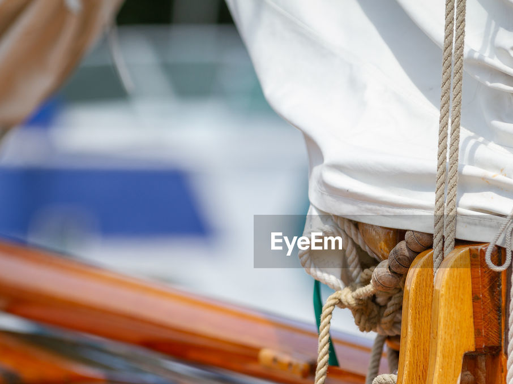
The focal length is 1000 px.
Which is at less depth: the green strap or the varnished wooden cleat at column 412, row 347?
the varnished wooden cleat
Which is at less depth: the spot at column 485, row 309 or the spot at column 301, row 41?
the spot at column 485, row 309
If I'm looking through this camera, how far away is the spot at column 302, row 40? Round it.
around 1.5 m
